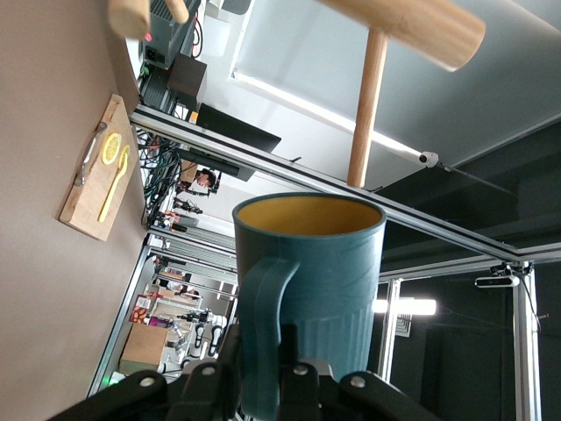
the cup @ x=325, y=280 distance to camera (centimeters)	14.3
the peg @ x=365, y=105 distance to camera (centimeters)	17.8
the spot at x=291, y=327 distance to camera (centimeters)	14.9
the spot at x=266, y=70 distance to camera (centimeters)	309.2
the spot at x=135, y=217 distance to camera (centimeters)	134.5
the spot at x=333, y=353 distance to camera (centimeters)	15.4
